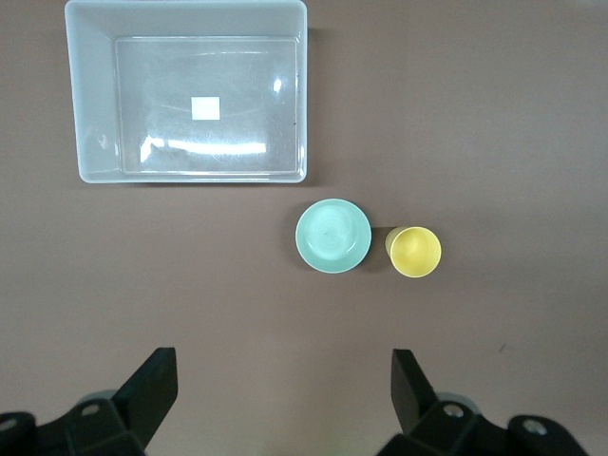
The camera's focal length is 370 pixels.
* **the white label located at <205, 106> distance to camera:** 59.4 centimeters.
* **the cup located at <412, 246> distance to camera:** 58.2 centimeters.
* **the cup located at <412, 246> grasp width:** 7.9 centimeters.
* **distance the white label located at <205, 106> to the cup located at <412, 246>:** 40.1 centimeters.
